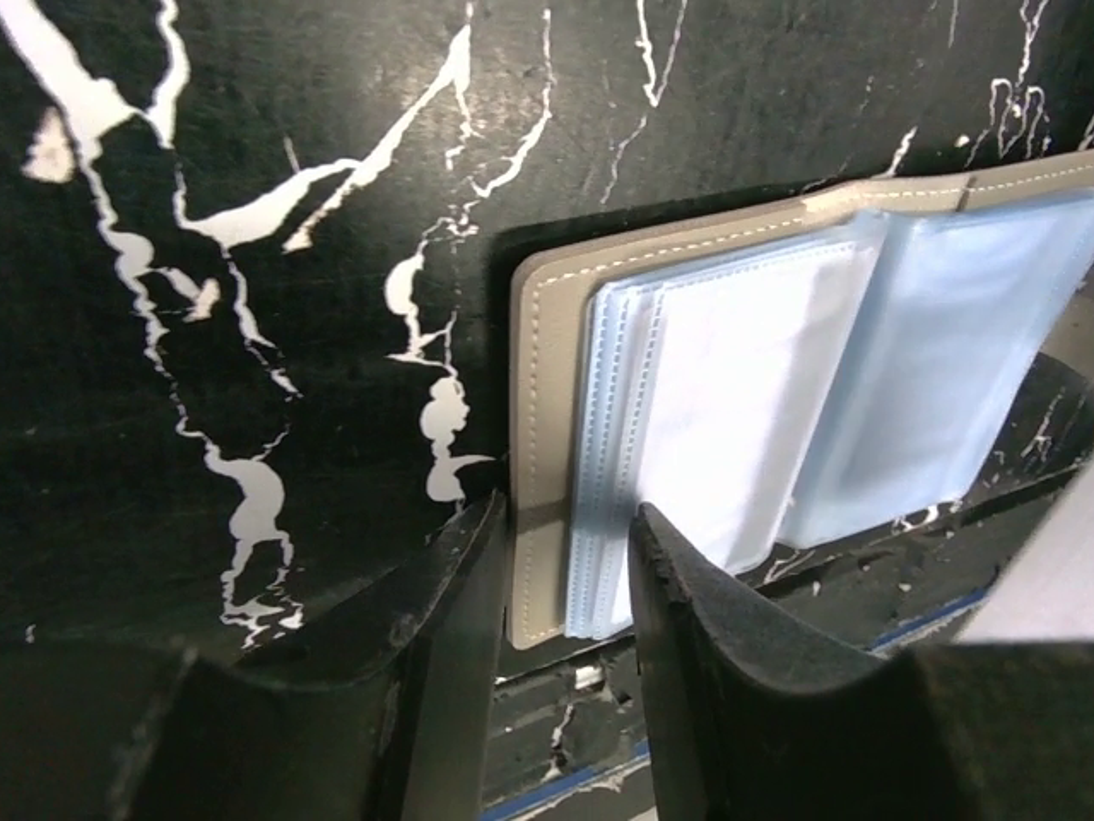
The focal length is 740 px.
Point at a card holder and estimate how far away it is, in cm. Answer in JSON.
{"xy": [982, 272], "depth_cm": 15.9}
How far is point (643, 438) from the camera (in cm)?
14.3
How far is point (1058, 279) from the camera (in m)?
0.172
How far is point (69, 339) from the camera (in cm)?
9.2
